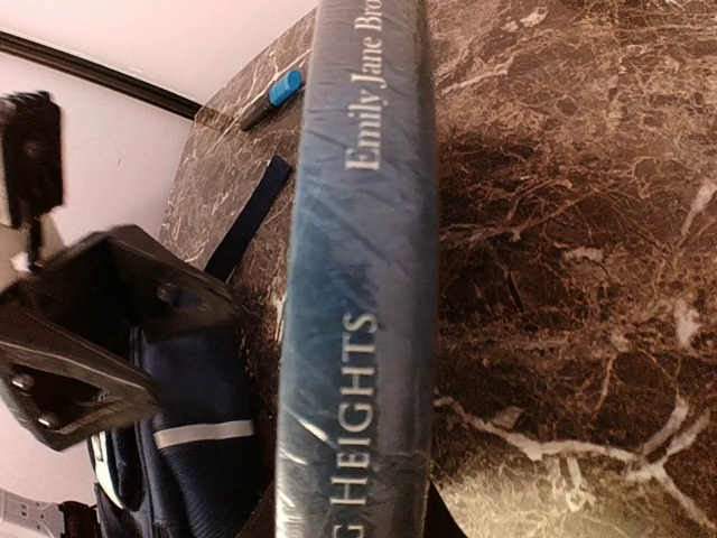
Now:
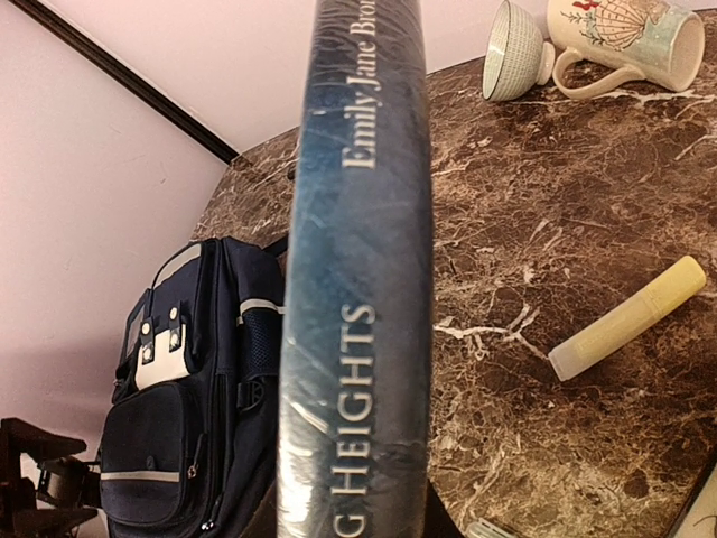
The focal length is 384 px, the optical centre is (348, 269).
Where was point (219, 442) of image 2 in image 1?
out of view
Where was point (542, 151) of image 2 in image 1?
[660, 27]
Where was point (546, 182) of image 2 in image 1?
[689, 91]
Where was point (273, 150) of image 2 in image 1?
[231, 94]
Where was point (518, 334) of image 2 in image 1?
[659, 469]
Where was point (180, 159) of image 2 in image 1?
[136, 130]
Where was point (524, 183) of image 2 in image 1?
[643, 93]
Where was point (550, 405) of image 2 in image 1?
out of view
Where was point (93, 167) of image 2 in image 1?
hidden
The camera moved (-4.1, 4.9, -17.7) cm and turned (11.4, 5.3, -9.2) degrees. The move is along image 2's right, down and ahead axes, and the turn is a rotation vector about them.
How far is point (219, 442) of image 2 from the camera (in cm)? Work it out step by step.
Match in image 1: out of view, so can't triangulate
Depth by eye ~ 32.7 cm
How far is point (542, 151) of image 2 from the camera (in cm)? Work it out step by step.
Match in image 1: (660, 27)
Lens distortion: too large to triangulate
Depth by eye ~ 31.1 cm
